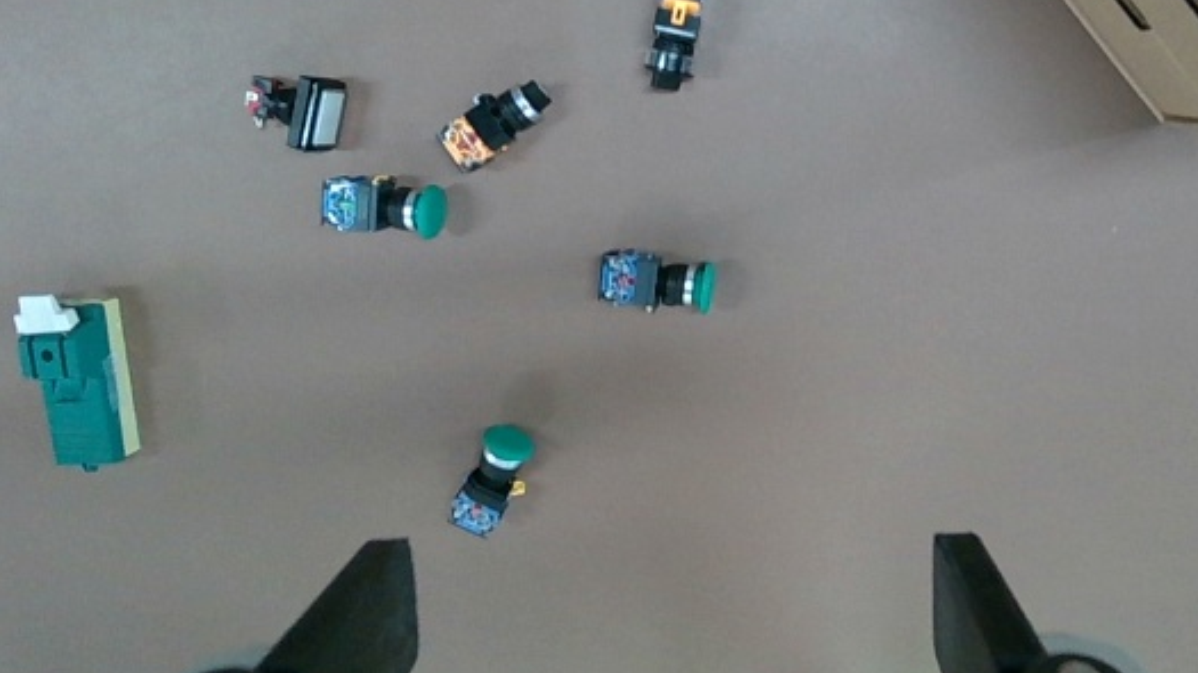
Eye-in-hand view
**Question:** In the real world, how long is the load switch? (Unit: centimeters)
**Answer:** close to 12.5 cm

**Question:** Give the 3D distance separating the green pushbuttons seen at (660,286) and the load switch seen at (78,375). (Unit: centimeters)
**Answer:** Looks like 41.7 cm.

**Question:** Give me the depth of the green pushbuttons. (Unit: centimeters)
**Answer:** 62.0 cm, roughly.

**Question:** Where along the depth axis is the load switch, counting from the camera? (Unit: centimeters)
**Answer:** That's 61.8 cm.

